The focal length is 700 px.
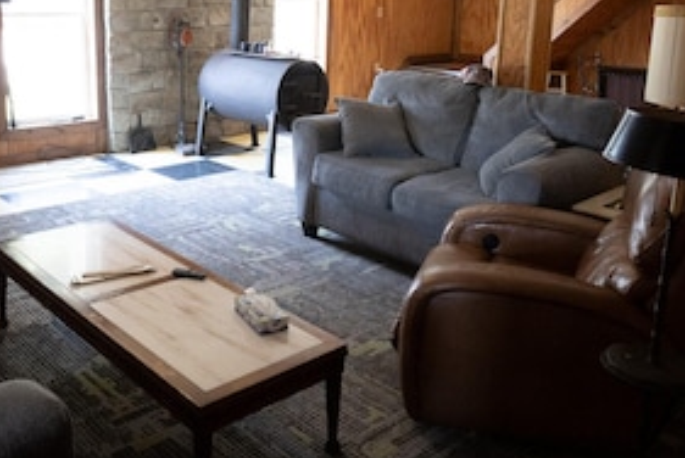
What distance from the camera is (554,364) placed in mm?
2018

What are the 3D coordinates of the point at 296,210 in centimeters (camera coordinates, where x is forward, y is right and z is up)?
(414, -29, 12)

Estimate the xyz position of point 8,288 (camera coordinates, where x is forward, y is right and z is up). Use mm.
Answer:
(2940, -1435, -249)

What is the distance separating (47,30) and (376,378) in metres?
3.94

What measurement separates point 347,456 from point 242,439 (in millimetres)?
311

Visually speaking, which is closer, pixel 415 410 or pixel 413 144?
pixel 415 410

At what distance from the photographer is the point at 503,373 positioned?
2068 millimetres

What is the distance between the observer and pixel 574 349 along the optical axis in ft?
6.52

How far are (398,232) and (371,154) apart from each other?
57 cm

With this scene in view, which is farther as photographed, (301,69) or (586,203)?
(301,69)

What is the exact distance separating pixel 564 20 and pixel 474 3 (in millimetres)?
1683

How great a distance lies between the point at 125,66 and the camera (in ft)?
17.3

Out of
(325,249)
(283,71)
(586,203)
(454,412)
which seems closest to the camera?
(454,412)

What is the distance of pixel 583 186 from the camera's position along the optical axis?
3098mm

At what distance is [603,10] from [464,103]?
3843 millimetres

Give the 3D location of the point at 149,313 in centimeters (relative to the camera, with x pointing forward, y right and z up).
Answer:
(211, -58, -24)

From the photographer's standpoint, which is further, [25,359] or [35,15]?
[35,15]

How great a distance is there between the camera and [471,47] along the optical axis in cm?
832

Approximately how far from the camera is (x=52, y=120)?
17.0ft

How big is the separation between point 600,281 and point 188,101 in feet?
14.4

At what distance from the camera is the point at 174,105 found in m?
5.69

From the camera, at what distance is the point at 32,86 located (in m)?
5.05

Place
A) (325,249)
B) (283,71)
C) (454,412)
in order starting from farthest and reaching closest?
(283,71) > (325,249) > (454,412)
